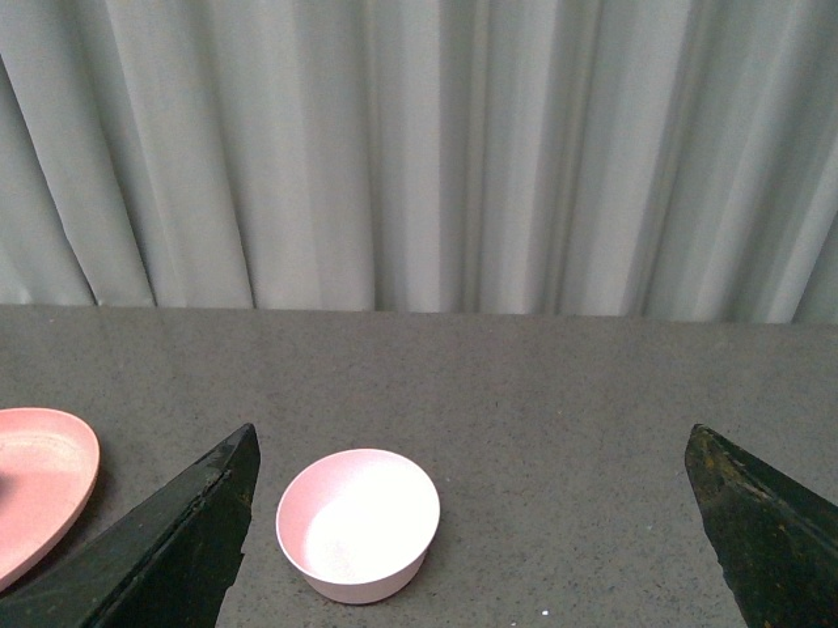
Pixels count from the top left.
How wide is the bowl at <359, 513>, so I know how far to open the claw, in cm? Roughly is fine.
12 cm.
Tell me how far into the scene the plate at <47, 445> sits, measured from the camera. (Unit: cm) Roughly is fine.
50 cm.
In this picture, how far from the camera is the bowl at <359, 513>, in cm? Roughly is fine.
44 cm.
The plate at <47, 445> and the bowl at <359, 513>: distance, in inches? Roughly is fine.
13 in.
